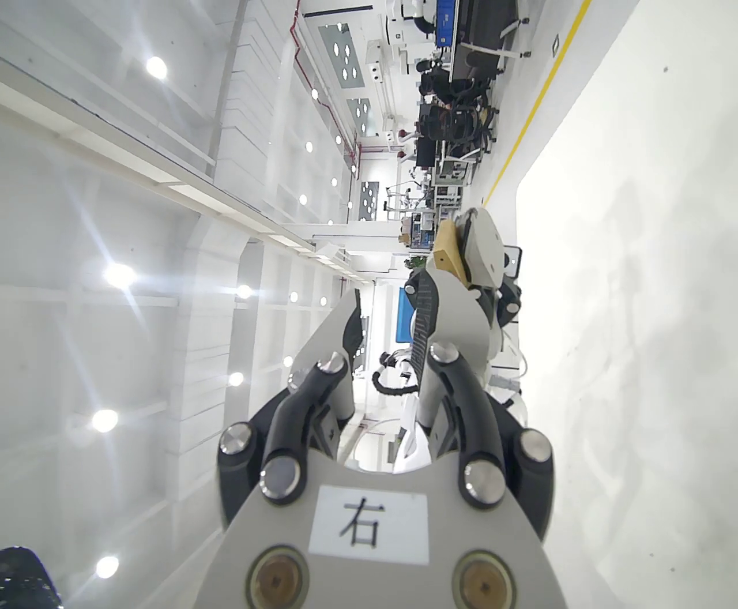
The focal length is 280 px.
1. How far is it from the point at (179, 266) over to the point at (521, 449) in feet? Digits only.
15
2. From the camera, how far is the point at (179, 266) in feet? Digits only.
12
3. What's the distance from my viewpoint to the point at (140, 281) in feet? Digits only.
11
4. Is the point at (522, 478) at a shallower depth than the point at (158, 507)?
Yes.
